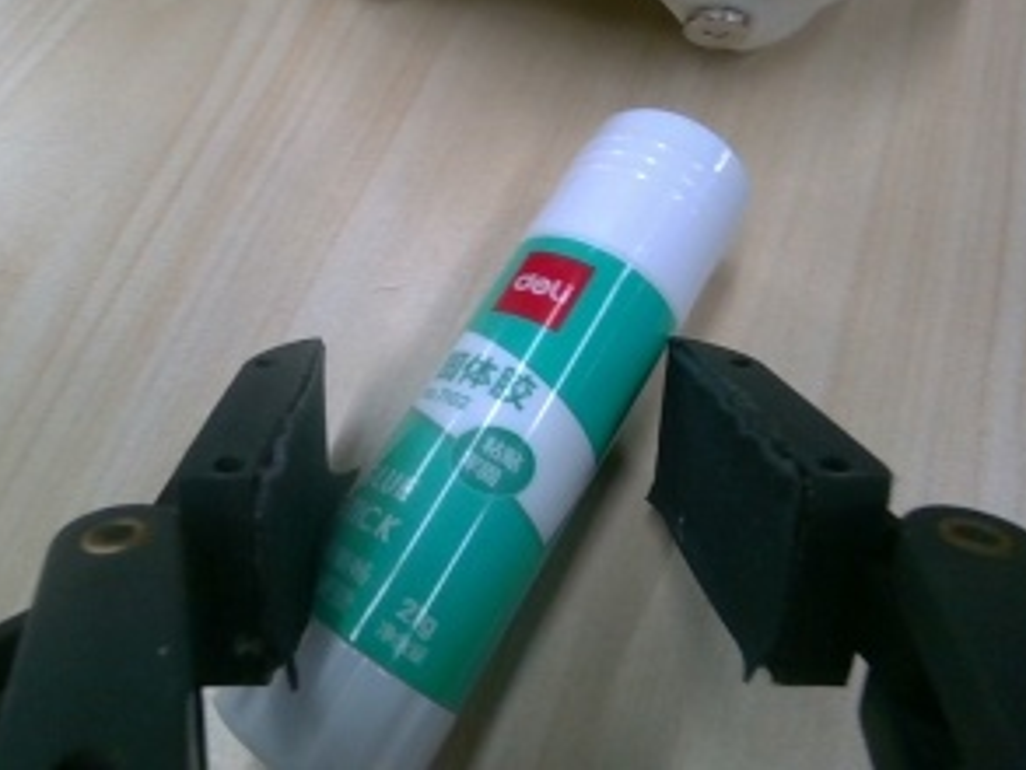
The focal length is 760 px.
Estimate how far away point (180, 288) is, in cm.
13.2
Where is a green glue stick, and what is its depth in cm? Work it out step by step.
Position in the image: (460, 505)
Edge pixels: (419, 402), (574, 503)
Size in pixels = √((574 - 419)² + (503 - 402)²) = 185 px
Actual size ≈ 2.1 cm
Depth = focal length × actual size / size in pixels = 760 × 2.1 / 185 = 8.6 cm
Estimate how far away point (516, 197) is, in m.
0.136
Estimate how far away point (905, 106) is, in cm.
13.9
